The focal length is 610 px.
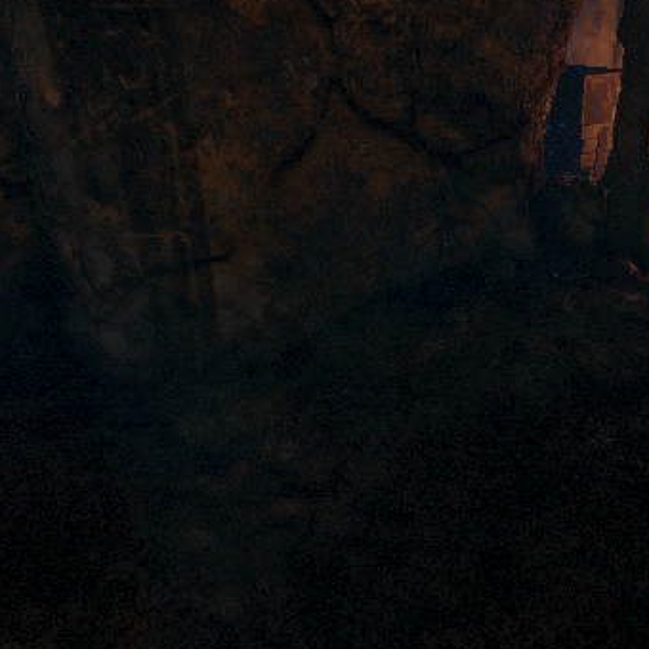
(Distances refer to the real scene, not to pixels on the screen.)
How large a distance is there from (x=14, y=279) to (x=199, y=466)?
107 inches

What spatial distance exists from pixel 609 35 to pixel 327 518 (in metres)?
10.4

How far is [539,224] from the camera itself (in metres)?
6.53

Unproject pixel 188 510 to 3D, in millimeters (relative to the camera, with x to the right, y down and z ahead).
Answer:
(-635, 891, 3248)

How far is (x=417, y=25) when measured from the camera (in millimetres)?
4396

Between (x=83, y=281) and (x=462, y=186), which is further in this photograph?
(x=462, y=186)

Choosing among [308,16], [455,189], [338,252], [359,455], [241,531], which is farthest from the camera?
[455,189]

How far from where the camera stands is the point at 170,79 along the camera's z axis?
3796mm

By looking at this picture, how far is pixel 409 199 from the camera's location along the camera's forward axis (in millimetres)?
5213

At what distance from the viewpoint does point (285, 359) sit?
14.3ft

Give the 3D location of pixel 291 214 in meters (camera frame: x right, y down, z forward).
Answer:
(-0.22, -0.80, 4.45)

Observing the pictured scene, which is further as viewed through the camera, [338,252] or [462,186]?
[462,186]

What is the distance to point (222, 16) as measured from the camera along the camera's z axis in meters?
3.83

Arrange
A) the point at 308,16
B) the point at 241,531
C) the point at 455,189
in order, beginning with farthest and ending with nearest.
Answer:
1. the point at 455,189
2. the point at 308,16
3. the point at 241,531

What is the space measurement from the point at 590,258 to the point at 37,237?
196 inches

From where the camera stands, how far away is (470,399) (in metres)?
3.94

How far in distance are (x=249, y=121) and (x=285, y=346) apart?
1.56m

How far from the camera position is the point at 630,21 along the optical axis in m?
4.74

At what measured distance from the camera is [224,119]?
4.03m

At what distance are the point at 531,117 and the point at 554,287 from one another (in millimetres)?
1576

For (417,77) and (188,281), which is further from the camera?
(417,77)

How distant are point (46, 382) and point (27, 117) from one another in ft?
6.11

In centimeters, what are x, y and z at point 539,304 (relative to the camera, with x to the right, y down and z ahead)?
(174, -16, 473)
